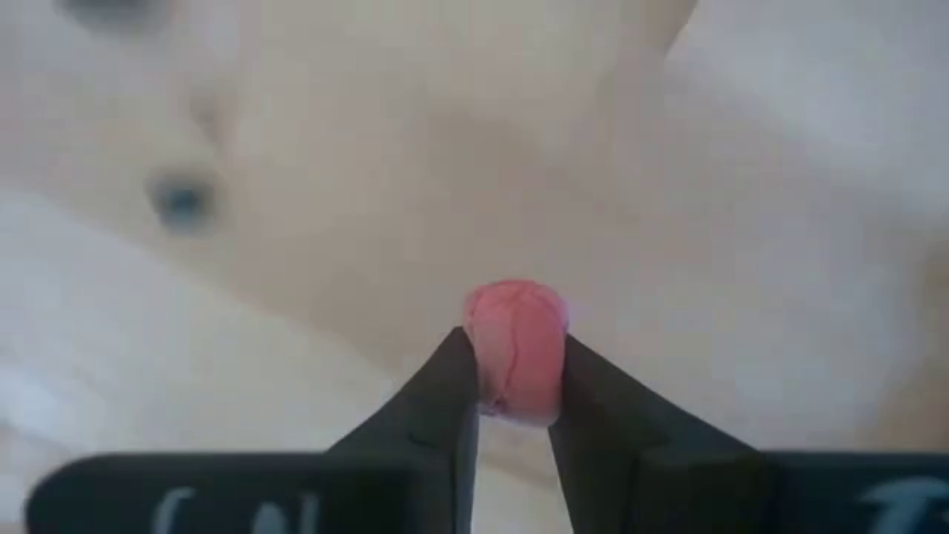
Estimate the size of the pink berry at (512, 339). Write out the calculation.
Real span: about 2.7 cm
Edges: (505, 417), (519, 280)
Span in pixels = sqrt((519 - 505)^2 + (417 - 280)^2) = 138 px
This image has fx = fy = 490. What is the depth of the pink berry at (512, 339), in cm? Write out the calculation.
Depth = focal length * real span / span in pixels = 490 * 2.7 / 138 = 9.6 cm
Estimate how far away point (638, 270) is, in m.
0.165
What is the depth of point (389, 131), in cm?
15.8
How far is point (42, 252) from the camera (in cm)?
17.3
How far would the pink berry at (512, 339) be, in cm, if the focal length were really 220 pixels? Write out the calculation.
Depth = focal length * real span / span in pixels = 220 * 2.7 / 138 = 4.3 cm
